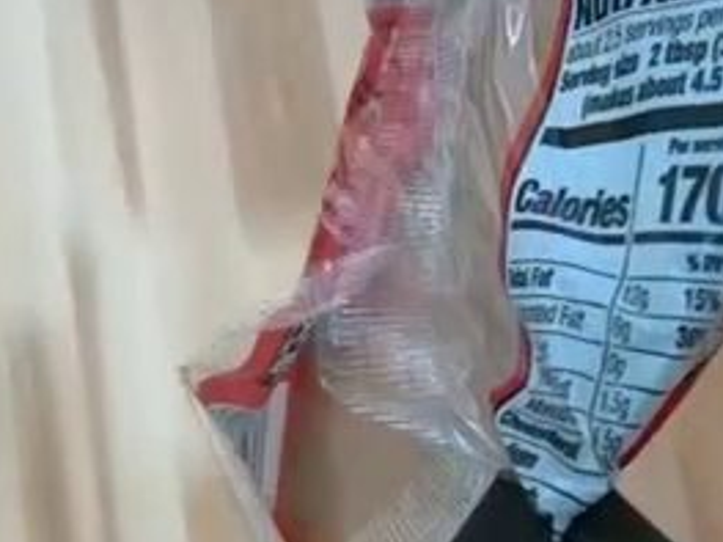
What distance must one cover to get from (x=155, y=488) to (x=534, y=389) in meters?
0.26

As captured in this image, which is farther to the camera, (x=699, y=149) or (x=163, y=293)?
(x=163, y=293)

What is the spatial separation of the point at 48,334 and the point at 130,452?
2.57 inches

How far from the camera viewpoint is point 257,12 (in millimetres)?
335

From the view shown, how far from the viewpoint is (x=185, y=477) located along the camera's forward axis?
317 millimetres

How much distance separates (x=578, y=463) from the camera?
9.1 centimetres

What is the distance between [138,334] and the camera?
0.34m

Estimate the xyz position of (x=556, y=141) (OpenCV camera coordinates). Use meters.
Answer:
(0.022, -0.015, 0.101)

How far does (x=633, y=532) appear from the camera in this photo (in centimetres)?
8.0

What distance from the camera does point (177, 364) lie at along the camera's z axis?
1.078ft

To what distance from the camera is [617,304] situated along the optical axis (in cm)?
9.2

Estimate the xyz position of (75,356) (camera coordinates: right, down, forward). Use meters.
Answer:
(-0.111, 0.034, 0.356)

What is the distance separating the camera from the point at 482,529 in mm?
83

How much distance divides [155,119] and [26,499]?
16.1 cm

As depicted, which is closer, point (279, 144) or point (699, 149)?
point (699, 149)

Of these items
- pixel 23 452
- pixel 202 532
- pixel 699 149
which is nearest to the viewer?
pixel 699 149

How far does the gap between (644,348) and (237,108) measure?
26.3 centimetres

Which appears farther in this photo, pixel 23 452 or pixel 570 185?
pixel 23 452

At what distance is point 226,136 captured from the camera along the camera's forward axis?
1.095 ft

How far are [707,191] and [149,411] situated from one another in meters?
0.28

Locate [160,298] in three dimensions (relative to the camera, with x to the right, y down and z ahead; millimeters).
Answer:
(-74, 11, 338)

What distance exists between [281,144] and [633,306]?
0.24m

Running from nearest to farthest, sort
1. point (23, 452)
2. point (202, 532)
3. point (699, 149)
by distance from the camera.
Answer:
point (699, 149), point (202, 532), point (23, 452)
